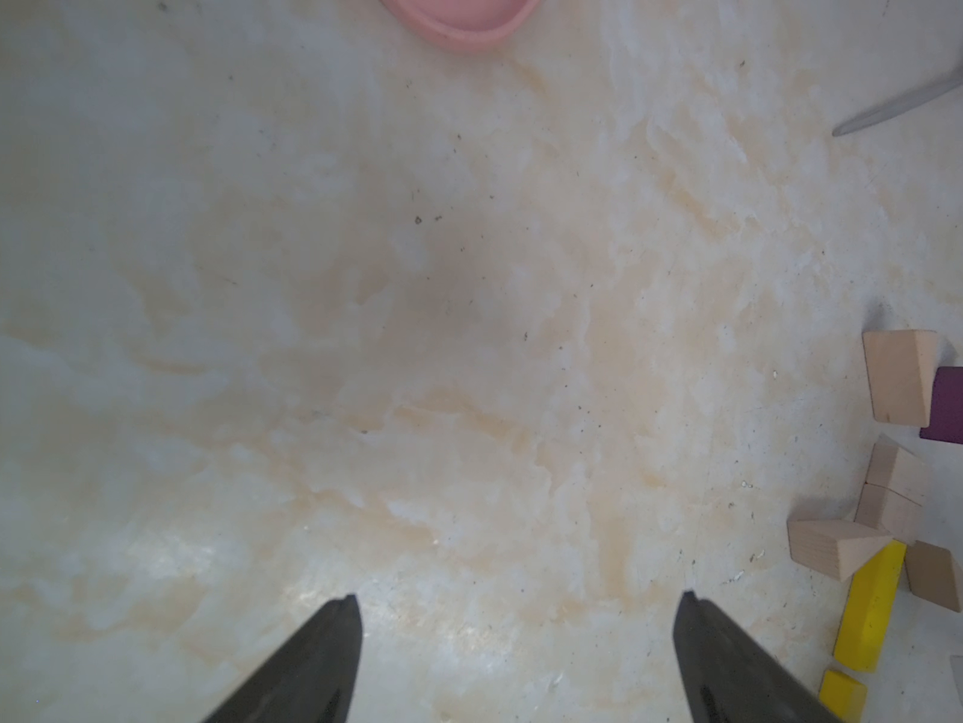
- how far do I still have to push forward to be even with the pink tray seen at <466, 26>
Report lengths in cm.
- 12.2 cm more.
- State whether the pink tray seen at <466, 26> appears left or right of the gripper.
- I'd say left.
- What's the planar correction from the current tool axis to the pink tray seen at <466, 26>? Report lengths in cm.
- You'd move 1.2 cm left and 12.7 cm up.
